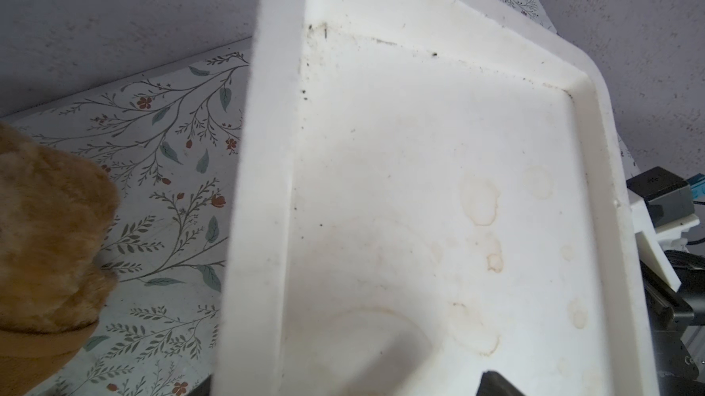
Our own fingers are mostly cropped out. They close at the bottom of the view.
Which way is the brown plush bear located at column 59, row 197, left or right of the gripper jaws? Looks like left.
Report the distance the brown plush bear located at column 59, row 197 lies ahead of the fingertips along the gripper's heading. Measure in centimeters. Something like 12.2 centimeters.
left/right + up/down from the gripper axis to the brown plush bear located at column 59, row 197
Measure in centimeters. Go 22.2 centimeters left and 2.4 centimeters up.
